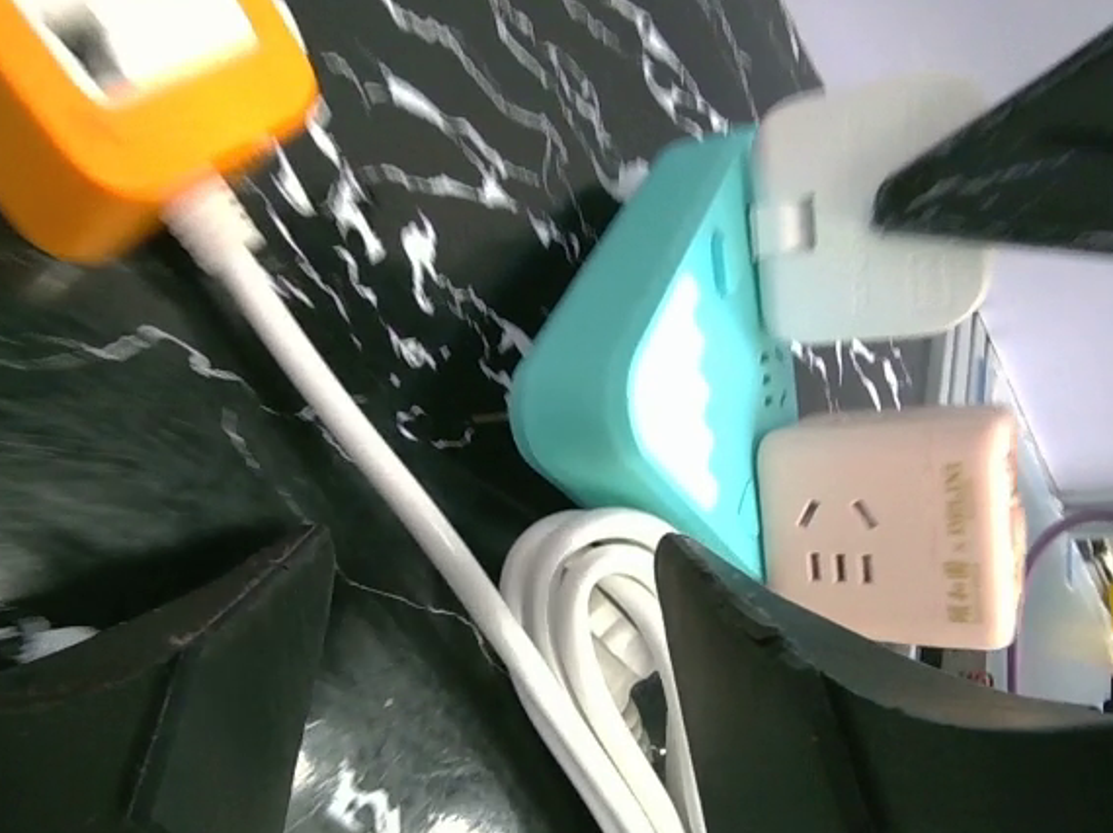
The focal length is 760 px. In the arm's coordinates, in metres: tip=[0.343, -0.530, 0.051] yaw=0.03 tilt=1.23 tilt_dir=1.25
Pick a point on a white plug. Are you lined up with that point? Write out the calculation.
White plug: pixel (838, 279)
Going straight down, the gripper lands at: (461, 553)
Gap right in the image ≈ 0.087 m
Gap up in the image ≈ 0.074 m
Image right, in the arm's axes = (cos(yaw), sin(yaw)) = (cos(0.03), sin(0.03)) = (1.000, 0.030)
Image up, in the arm's axes = (-sin(yaw), cos(yaw)) = (-0.030, 1.000)
Move = gap right × image right + gap up × image up = 0.087 × (1.000, 0.030) + 0.074 × (-0.030, 1.000) = (0.085, 0.077) m
Goal = tip + move = (0.343, -0.530) + (0.085, 0.077) = (0.428, -0.453) m
Length of the move = √(0.085² + 0.077²) = 0.115 m
Lined up (within 0.02 m)? 0.115 ≥ 0.02, so no
